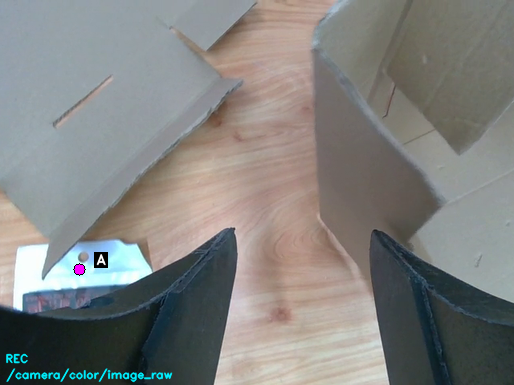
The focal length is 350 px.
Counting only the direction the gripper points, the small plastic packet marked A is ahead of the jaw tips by 3.6cm.
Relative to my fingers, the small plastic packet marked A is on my left.
